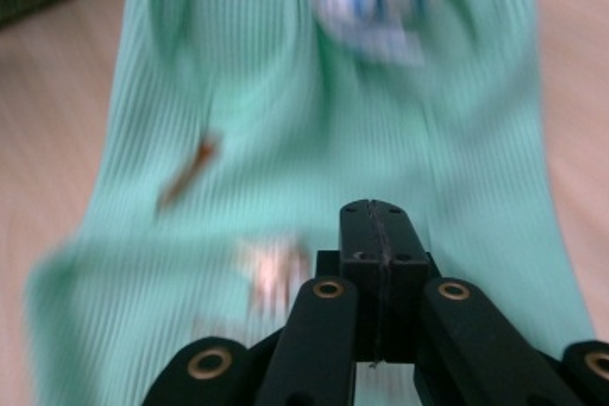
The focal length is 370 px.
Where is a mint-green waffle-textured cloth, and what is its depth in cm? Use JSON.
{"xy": [347, 131], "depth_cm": 16.4}
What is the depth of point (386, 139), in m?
0.161
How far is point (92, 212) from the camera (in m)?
0.161
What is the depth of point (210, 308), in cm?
13.6
